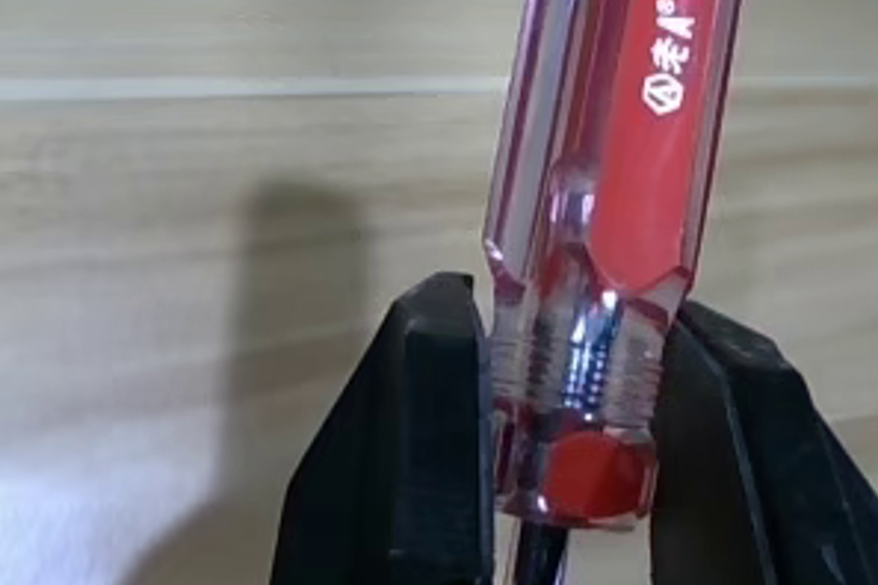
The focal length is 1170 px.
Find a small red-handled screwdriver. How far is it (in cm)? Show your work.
Location: (619, 75)
Edge pixels: (498, 168), (705, 204)
Size in pixels = √((705 - 498)² + (204 - 168)²) = 210 px
Real size ≈ 2.0 cm
Depth = focal length × real size / size in pixels = 1170 × 2.0 / 210 = 11.1 cm
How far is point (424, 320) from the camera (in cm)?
10.5
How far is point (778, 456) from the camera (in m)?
0.093
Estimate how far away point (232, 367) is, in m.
0.186
